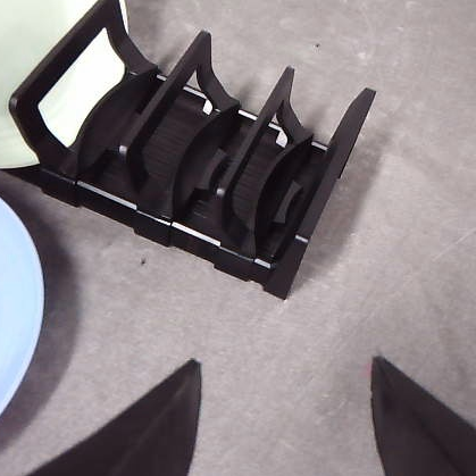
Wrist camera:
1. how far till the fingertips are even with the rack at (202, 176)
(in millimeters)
about 237 millimeters
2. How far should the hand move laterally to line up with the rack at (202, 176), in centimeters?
left by 5.6 centimeters
